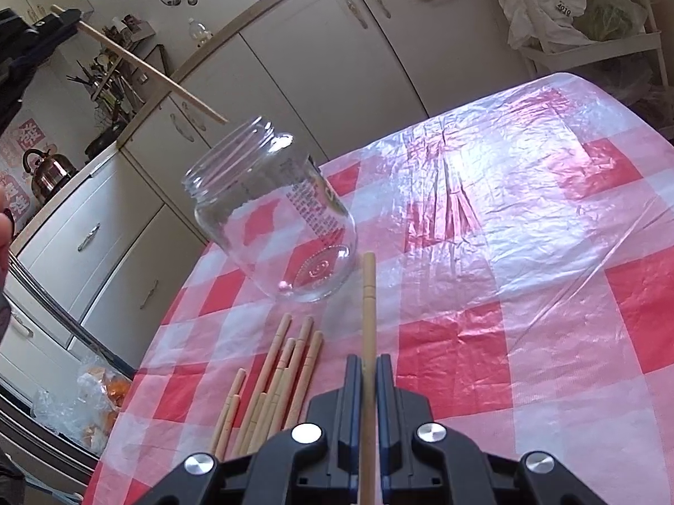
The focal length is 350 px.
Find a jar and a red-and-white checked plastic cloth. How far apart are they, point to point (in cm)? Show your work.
Jar: at (265, 204), depth ≈ 18.8 cm
Red-and-white checked plastic cloth: at (573, 297), depth ≈ 13.8 cm
Gap in the image plane ≈ 16.1 cm
Depth gap = 18.8 - 13.8 = 5.0 cm
Distance = sqrt(gap in the image plane^2 + depth gap^2) = sqrt(16.1^2 + 5.0^2) = 16.9 cm
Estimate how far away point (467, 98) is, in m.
0.89
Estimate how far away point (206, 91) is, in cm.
94.4
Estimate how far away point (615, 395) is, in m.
0.10
